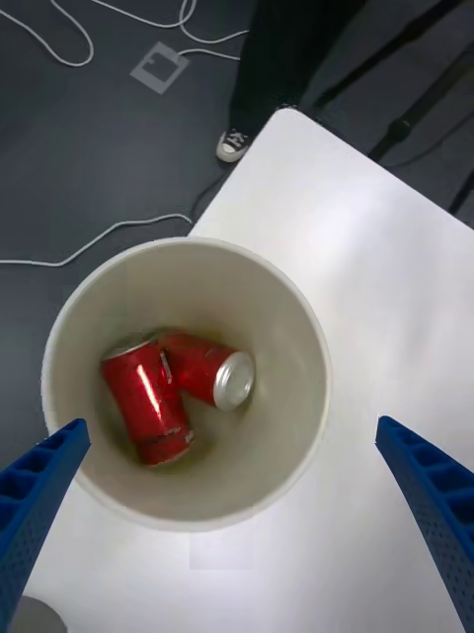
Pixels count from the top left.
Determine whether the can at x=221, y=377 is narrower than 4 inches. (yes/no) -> Yes.
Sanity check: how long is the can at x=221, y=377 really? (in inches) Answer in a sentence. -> I'd say 4.0 inches.
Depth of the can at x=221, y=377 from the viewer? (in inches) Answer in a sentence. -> The depth is 15.8 inches.
